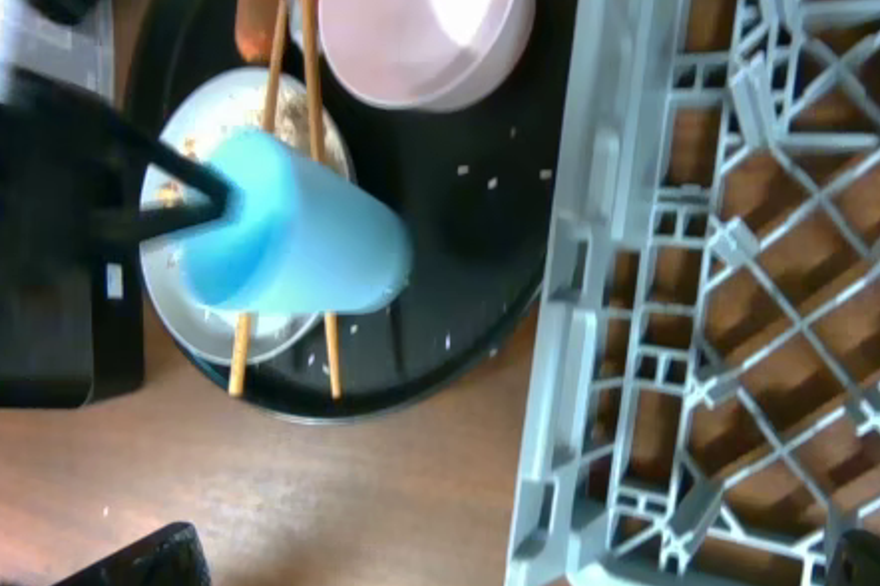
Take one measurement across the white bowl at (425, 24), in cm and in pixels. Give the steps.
Real size: about 11.3 cm
Opposite edges: (321, 39), (528, 39)
Apparent size = 528 - 321 = 207 px
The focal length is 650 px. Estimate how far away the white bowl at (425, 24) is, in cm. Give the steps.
Distance from the camera = focal length * real size / apparent size = 650 * 11.3 / 207 = 35.5 cm
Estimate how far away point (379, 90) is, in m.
0.345
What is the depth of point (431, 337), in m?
0.369
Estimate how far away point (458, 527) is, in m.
0.360
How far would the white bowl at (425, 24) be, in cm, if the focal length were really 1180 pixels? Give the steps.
Distance from the camera = focal length * real size / apparent size = 1180 * 11.3 / 207 = 64.4 cm
